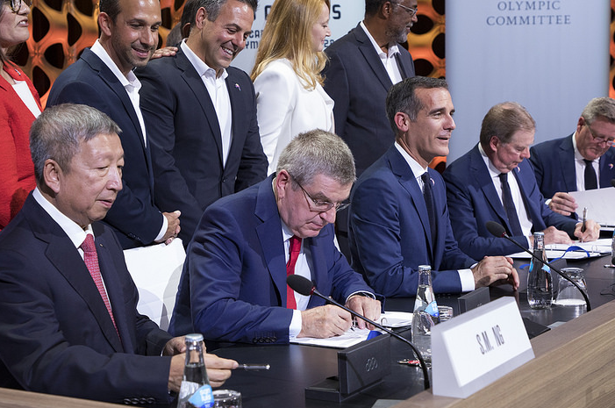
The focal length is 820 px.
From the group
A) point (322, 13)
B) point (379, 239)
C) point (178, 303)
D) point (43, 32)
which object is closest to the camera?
point (178, 303)

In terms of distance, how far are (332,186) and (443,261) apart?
101 cm

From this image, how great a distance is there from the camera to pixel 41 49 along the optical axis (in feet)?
17.2

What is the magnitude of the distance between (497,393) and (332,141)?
110 centimetres

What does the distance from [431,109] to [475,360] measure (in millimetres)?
1791

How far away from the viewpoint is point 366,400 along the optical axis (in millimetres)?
1548

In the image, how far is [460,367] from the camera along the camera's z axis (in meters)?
1.31

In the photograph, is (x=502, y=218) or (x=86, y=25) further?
(x=86, y=25)

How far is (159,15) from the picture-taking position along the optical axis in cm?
297

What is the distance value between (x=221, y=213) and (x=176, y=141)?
2.94ft

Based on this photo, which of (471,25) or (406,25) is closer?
(406,25)

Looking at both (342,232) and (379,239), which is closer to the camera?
(379,239)

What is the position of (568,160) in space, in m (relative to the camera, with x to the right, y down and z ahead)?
(1.44, -0.24, 4.54)

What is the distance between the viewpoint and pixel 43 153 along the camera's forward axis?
188 centimetres

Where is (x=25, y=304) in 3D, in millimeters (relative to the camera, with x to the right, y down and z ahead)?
(-582, 208, 1694)

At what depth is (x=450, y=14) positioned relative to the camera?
533 centimetres

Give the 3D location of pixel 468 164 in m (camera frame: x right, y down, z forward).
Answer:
(0.72, -0.18, 3.65)

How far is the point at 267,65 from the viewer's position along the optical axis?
11.5 ft

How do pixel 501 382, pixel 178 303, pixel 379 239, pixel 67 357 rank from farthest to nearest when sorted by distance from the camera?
pixel 379 239, pixel 178 303, pixel 67 357, pixel 501 382

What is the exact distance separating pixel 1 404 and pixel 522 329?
917mm

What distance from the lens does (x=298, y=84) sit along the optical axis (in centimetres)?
350

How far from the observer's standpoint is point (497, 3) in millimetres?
5246

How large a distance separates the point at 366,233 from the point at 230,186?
672 millimetres
